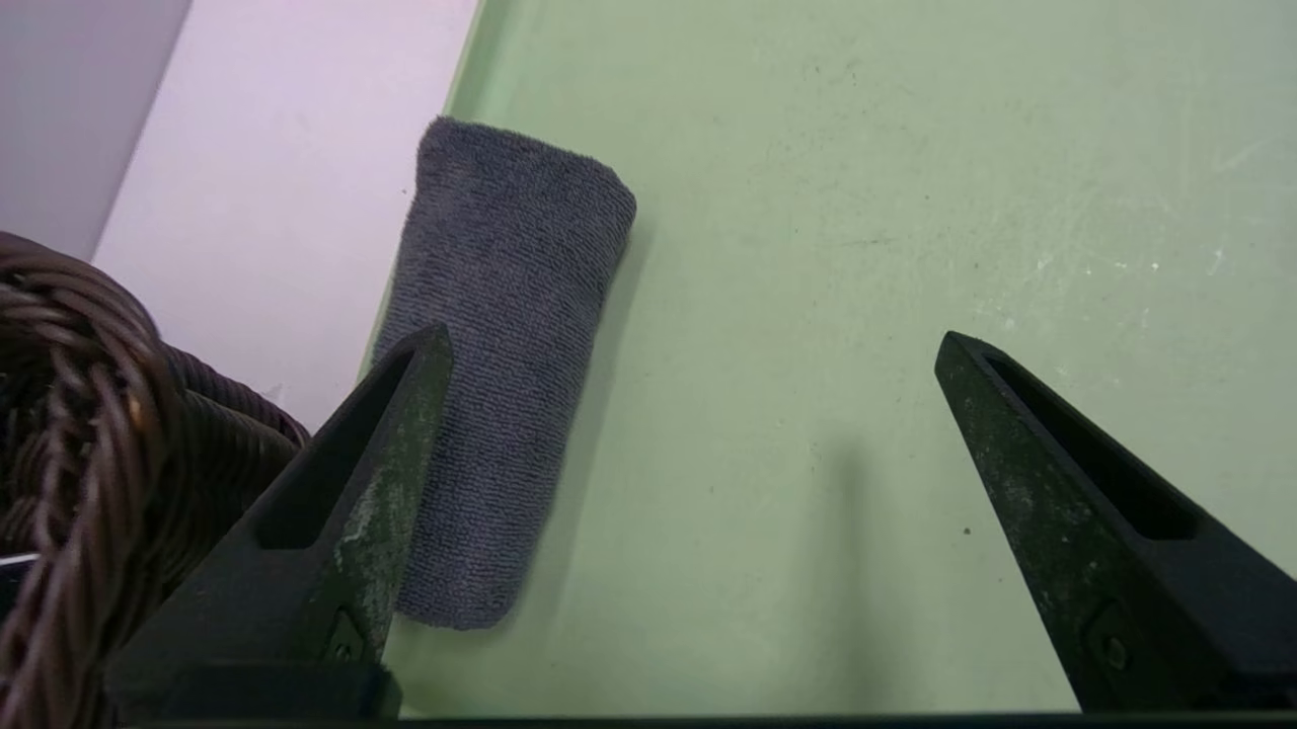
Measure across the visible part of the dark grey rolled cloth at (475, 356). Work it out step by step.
Physical size: about 12.0 cm
Edge pixels: (402, 610), (538, 141)
Size in pixels = sqrt((538 - 402)^2 + (610 - 141)^2) = 488 px
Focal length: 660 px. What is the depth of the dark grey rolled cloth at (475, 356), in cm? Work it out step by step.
Distance = focal length * physical size / size in pixels = 660 * 12.0 / 488 = 16.2 cm
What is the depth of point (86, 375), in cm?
12.0
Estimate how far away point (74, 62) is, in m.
0.256
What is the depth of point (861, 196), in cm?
18.3
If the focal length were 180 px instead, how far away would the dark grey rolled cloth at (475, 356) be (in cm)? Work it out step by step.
Distance = focal length * physical size / size in pixels = 180 * 12.0 / 488 = 4.4 cm
